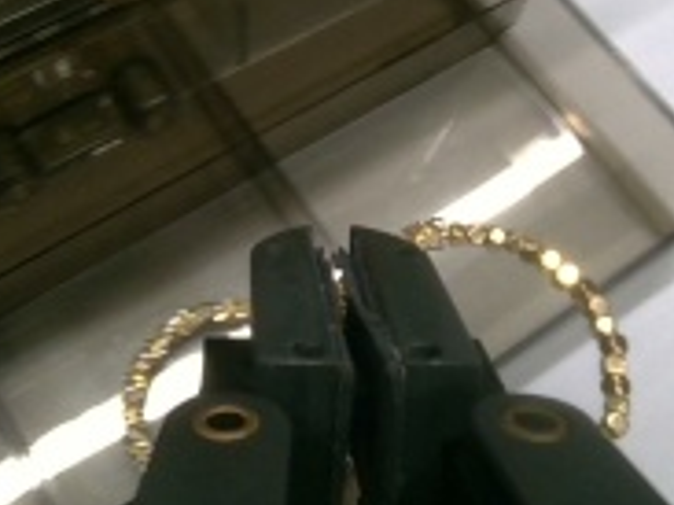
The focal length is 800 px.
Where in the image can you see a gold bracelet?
(576,293)

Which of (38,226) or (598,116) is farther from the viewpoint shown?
(598,116)

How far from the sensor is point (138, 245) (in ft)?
0.577

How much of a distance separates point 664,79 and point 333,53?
86 millimetres

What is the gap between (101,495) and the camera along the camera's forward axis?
0.155 meters

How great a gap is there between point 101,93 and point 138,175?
0.052 meters

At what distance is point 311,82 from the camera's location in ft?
0.639

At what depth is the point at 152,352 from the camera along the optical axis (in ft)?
0.540

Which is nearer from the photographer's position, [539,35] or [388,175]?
[388,175]

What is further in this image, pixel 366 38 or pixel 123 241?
pixel 366 38

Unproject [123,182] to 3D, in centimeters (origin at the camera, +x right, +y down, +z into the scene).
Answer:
(-4.9, -1.6, 17.8)

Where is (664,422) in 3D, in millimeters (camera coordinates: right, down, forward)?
(69, 36, 177)

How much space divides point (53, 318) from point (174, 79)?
0.201 ft

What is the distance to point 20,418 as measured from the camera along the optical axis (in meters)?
0.158

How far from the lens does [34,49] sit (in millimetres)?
114

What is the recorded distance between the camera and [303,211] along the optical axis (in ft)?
0.606

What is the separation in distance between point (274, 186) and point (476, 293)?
2.04 inches

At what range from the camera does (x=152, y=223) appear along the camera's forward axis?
177mm
